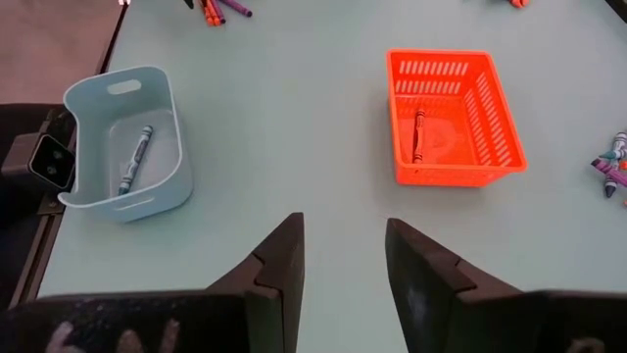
The blue-grey crayon at pixel (136, 157) closer than 0.4 m to the fingertips? Return a boolean. true
